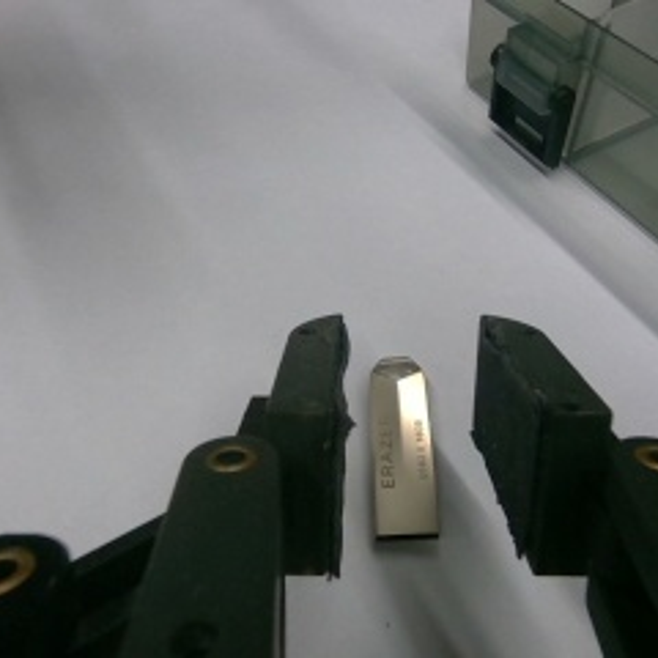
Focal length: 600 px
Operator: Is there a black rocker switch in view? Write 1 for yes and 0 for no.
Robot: 0
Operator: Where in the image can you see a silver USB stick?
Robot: (404,448)
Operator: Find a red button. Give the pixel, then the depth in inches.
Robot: No red button in this image.
